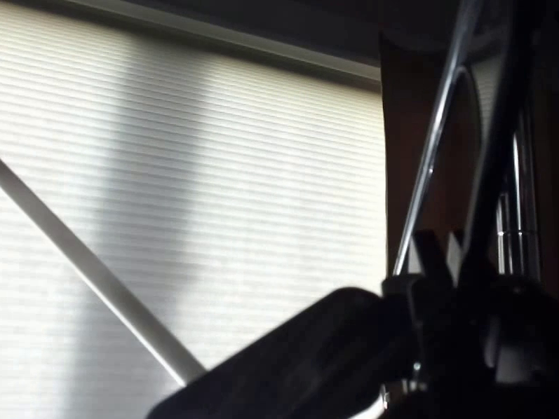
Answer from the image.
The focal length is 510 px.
| the surface at [268, 48] camera depth | 50.4 inches |
| distance between the surface at [543, 85] and the surface at [210, 306] | 41.3 inches |
| d(the surface at [268, 48], the surface at [322, 207]) | 17.0 inches |
